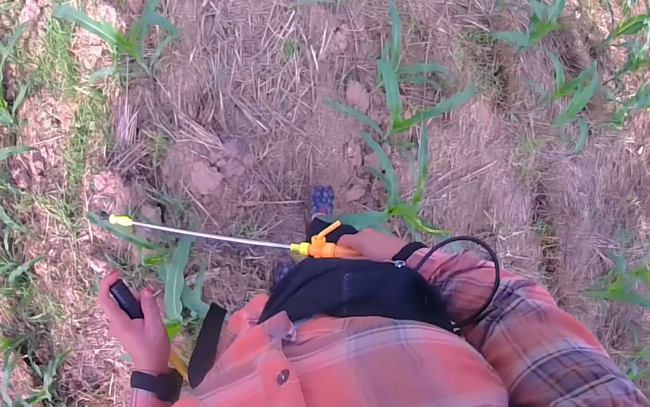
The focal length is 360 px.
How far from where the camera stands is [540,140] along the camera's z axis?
129.0 centimetres

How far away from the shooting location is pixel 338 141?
1.258 meters

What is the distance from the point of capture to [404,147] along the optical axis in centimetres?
128.8

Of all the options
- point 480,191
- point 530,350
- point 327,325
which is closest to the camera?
point 530,350

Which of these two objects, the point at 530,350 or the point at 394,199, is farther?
the point at 394,199

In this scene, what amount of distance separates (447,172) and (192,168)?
89.5 cm

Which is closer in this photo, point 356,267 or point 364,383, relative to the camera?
point 364,383

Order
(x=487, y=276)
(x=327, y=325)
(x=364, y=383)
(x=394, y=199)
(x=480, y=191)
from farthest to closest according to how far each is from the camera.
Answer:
(x=480, y=191) → (x=394, y=199) → (x=487, y=276) → (x=327, y=325) → (x=364, y=383)

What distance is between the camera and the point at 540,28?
1.110 meters

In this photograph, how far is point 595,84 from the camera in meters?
1.098

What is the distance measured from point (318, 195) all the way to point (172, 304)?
0.595 m

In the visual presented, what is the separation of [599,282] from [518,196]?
2.137 feet

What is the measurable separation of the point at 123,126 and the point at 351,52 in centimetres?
87.7

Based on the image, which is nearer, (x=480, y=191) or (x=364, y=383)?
(x=364, y=383)

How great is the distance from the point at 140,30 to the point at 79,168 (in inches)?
21.11

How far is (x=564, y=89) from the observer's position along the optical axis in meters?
1.120

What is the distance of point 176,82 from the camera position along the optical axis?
3.680 feet

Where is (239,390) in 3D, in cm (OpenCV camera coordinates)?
(-6.1, 14.1, 24.1)

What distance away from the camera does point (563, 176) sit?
1357 millimetres

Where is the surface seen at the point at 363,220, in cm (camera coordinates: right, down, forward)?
(11.1, 5.0, 103.6)

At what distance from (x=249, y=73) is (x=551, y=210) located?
126.2 cm

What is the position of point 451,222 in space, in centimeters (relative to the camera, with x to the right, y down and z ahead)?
(46.7, 7.9, 128.3)

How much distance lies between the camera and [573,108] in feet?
3.728
